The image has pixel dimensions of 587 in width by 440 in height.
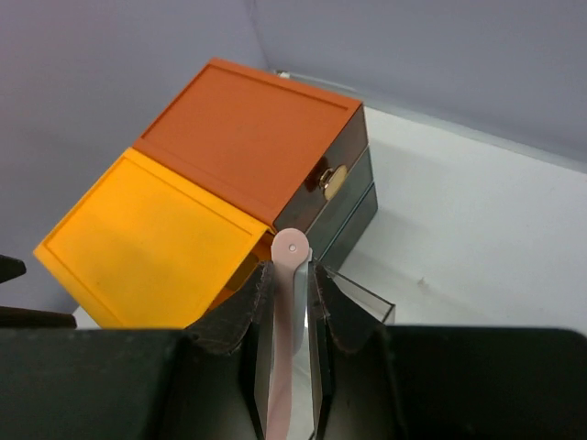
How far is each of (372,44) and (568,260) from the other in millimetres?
430

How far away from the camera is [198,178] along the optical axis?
0.385 metres

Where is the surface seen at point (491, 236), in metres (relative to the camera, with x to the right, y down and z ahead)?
(0.281, 0.026, 0.502)

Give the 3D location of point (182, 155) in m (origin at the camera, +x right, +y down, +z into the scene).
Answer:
(-0.123, -0.072, 0.412)

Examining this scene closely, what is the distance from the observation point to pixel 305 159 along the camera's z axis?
36.0 cm

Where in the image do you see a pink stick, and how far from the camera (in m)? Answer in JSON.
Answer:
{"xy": [291, 249], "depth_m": 0.149}

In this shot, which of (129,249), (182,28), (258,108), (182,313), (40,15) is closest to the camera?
(182,313)

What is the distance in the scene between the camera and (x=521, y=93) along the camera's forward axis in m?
0.501

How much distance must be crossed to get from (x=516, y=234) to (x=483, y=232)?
0.041 m

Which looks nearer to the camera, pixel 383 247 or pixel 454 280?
pixel 454 280

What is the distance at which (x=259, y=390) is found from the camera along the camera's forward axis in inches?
3.27

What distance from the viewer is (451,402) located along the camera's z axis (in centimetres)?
2.9

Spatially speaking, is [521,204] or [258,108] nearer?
[258,108]

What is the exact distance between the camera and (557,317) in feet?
1.424

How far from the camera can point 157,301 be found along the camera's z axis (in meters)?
0.330

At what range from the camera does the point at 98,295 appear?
351 millimetres

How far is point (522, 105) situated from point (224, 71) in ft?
1.393

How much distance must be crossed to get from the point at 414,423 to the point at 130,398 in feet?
0.077
